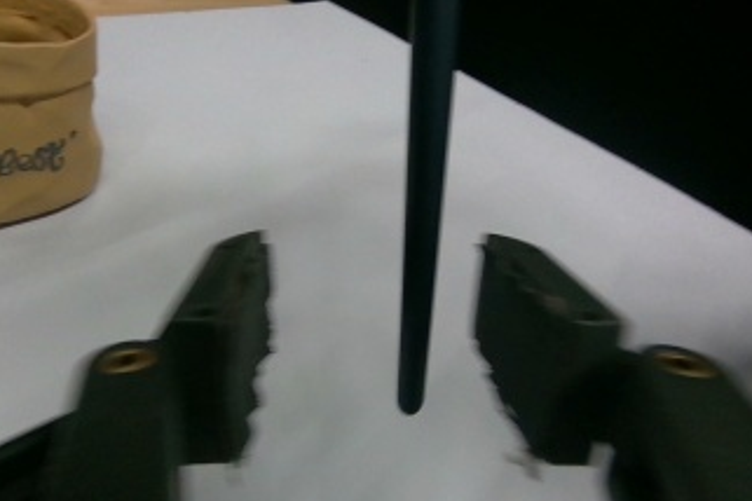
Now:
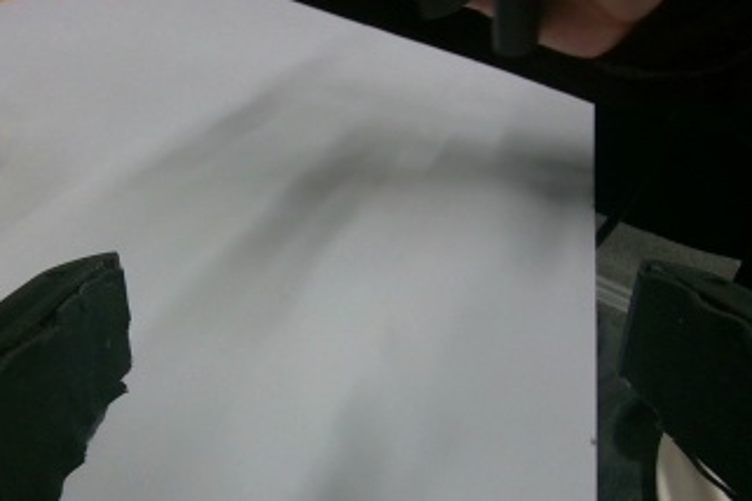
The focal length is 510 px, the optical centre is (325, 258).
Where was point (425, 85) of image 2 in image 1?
[576, 184]
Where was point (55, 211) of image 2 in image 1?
[145, 243]
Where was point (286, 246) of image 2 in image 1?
[388, 350]
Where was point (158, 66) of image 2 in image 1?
[294, 105]
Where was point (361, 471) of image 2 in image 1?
out of view
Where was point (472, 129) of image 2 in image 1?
[626, 249]
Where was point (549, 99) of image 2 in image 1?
[722, 230]
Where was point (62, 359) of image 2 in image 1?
on the gripper
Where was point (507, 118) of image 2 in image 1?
[669, 243]
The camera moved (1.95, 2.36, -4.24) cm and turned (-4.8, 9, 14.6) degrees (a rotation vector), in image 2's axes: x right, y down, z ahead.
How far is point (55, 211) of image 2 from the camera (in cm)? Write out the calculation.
In image 1: (145, 243)
Lens distortion: small
Corrected for the turn = (145, 243) rotated by (4.8, -9, -14.6) degrees = (46, 258)
Shift in y = 258 - 211 = 47 px
Pixels from centre = 258 - 258 = 0 px
Depth = (focal length * move down - pixels from centre * move ahead) / shift = (510 * 2.36 - 0 * (-4.24)) / 47 = (1203.6 - 0) / 47 = 1203.6 / 47 = 25.6 cm
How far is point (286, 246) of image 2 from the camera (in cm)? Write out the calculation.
In image 1: (388, 350)
Lens distortion: small
Corrected for the turn = (388, 350) rotated by (4.8, -9, -14.6) degrees = (323, 298)
Shift in y = 298 - 246 = 52 px
Pixels from centre = 298 - 258 = 40 px
Depth = (focal length * move down - pixels from centre * move ahead) / shift = (510 * 2.36 - 40 * (-4.24)) / 52 = (1203.6 - (-169.6)) / 52 = 1373.2 / 52 = 26.4 cm
